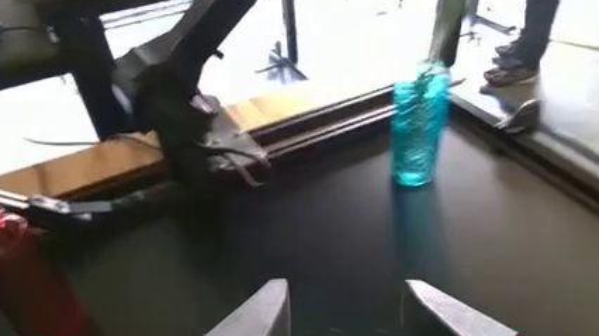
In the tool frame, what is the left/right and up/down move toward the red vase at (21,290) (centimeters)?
left: 23.4 centimeters, down: 11.7 centimeters
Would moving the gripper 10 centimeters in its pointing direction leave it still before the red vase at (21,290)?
yes
